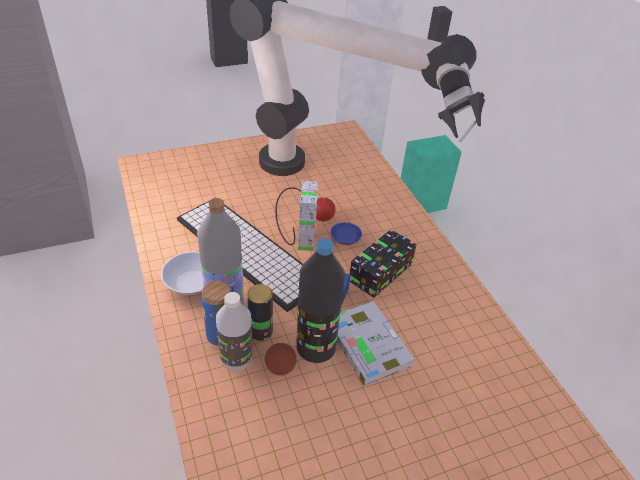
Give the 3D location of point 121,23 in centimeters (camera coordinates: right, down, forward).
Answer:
(-151.9, -165.7, 442.4)

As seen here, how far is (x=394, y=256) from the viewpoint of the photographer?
1392mm

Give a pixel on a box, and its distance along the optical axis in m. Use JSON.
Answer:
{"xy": [382, 263], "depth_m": 1.372}

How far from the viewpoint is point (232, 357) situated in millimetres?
1184

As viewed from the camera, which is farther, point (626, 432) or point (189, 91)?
point (189, 91)

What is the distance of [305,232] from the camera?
1.45 m

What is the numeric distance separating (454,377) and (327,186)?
0.70 meters

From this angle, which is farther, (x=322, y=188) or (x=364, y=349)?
(x=322, y=188)

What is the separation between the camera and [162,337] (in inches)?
49.94

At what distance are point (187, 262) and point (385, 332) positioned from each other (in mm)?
510

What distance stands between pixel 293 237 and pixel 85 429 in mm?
1093

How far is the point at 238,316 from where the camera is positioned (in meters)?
1.12

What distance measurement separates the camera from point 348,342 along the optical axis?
4.119 ft

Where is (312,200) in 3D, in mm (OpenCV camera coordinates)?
(-18, -95, 1394)

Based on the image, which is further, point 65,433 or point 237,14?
point 65,433

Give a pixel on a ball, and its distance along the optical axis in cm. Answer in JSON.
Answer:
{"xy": [280, 359], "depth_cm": 117.1}

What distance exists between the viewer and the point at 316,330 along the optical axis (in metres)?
1.17

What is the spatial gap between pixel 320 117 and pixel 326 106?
0.14 m

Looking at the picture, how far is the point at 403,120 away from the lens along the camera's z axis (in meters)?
3.61
